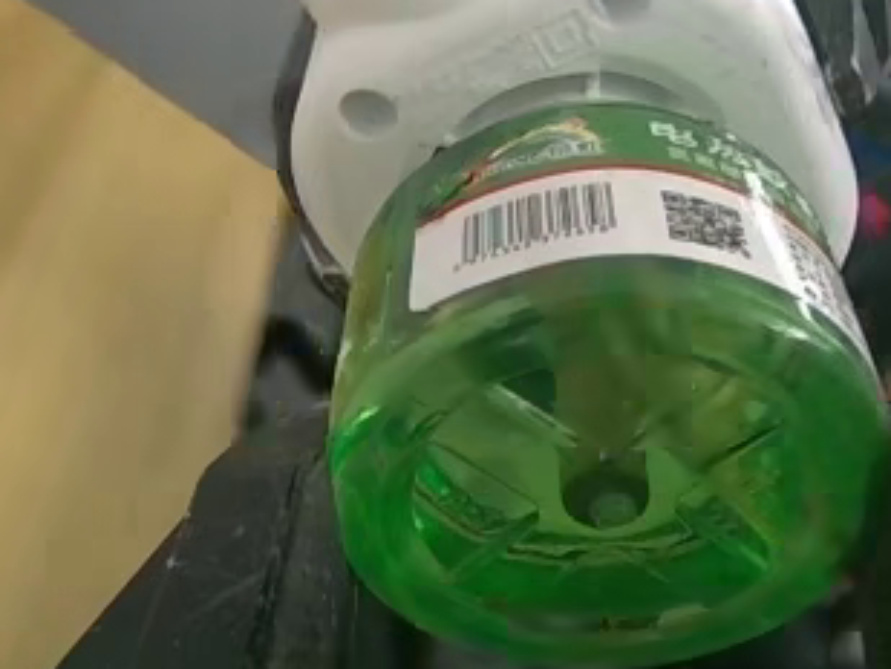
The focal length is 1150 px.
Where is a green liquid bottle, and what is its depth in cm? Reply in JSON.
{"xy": [606, 442], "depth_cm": 8.4}
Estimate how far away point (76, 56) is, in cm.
56.4
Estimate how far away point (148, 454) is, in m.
0.43
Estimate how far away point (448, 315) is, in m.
0.08
